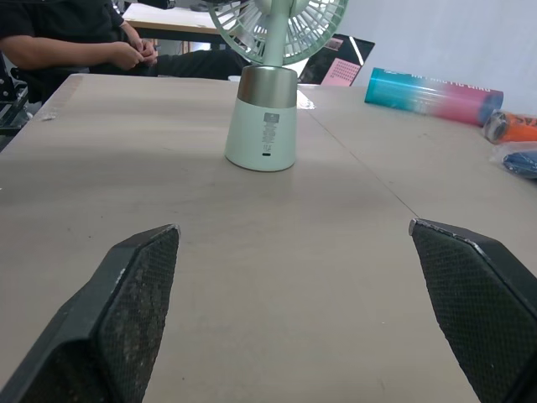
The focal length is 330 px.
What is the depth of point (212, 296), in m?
0.196
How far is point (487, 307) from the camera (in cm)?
6.7
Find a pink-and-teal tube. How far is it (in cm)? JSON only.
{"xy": [448, 100], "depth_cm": 57.9}
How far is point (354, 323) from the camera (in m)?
0.189
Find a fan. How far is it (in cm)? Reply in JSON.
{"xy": [277, 34], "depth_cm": 29.2}
